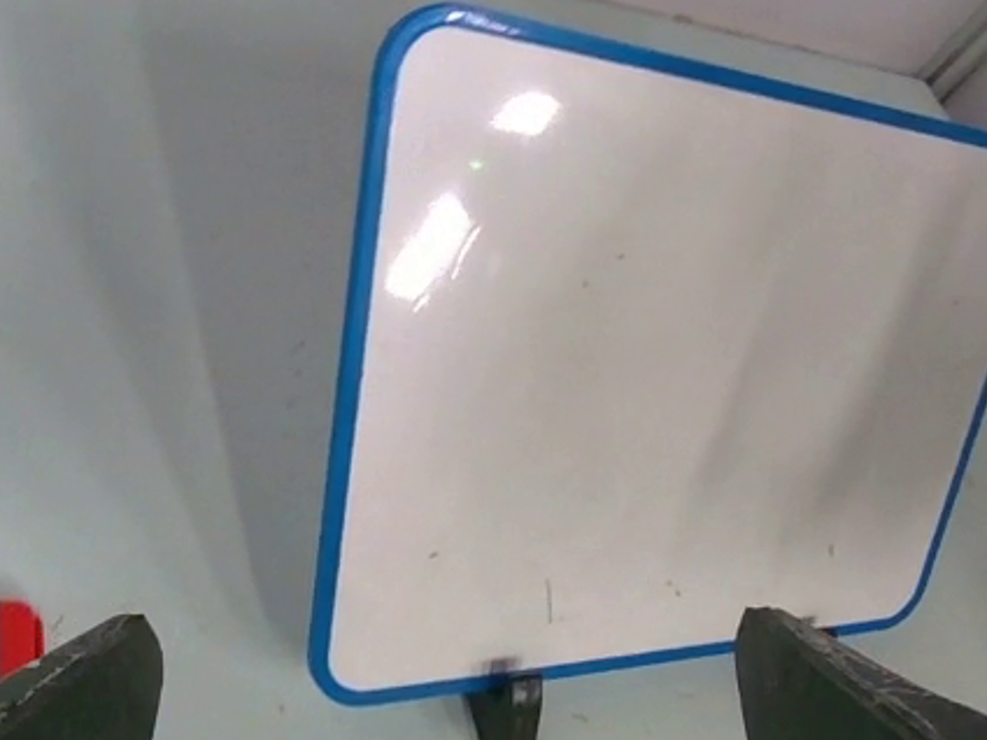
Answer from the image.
If the whiteboard at (x=692, y=257) were dragged vertically to the bottom of the photo, would the bottom-left quarter contain it?
Answer:
No
If the next step is grabbing the marker at (x=19, y=627), which way, left or right in the camera image, should the gripper head?
Answer:
Left
Were the marker at (x=19, y=627) dragged directly away from the gripper, would it drift right or left in this view?
Answer:
Left
